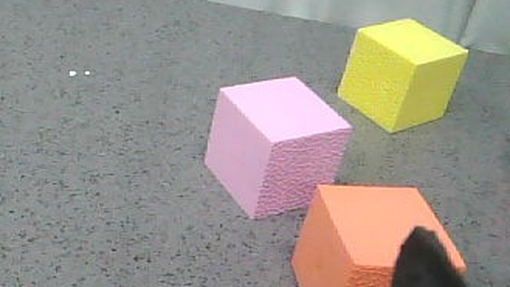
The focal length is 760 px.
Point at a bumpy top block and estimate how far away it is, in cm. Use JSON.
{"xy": [405, 67], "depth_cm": 54.5}
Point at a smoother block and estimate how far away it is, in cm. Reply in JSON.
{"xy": [357, 228], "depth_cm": 37.7}
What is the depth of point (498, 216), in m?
0.508
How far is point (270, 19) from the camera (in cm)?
70.7
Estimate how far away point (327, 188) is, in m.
0.400
